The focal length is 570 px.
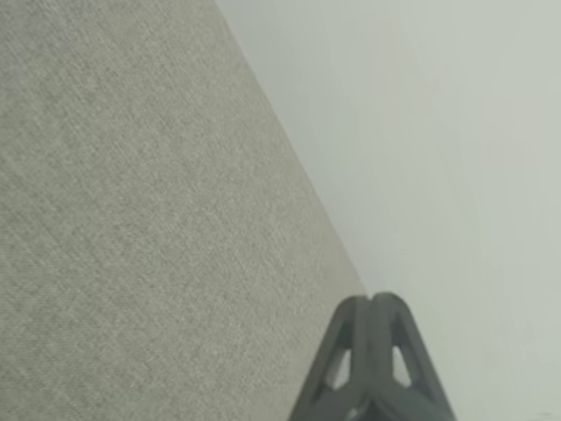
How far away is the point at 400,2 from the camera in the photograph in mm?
565

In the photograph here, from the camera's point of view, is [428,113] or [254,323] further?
[428,113]

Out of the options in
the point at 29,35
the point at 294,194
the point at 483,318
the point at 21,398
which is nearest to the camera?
the point at 21,398

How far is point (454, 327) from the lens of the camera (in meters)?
0.754

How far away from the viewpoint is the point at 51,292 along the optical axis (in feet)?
0.665

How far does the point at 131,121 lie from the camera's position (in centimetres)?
26.7

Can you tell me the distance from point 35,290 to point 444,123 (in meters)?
0.503

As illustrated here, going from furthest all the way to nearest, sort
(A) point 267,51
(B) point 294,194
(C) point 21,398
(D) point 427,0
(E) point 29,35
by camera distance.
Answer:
(A) point 267,51 → (D) point 427,0 → (B) point 294,194 → (E) point 29,35 → (C) point 21,398

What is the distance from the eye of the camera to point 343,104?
0.629 meters

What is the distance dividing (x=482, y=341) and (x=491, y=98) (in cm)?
35.1

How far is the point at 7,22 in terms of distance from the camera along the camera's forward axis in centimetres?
22.5

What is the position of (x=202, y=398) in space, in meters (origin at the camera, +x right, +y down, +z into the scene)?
(-0.033, 0.079, 0.247)

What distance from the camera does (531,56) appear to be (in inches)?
21.95

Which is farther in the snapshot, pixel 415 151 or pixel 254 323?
pixel 415 151

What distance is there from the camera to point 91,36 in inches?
10.38

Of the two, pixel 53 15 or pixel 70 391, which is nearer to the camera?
pixel 70 391

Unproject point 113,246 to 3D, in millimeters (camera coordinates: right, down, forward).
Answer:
(-62, 14, 233)

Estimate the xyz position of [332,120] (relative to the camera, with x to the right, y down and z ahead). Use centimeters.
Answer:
(5.8, -9.9, 64.2)

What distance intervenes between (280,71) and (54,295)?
0.466 metres

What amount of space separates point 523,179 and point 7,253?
563mm

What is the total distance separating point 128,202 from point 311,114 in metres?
0.419

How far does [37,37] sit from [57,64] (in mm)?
11

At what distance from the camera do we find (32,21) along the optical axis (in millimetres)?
236
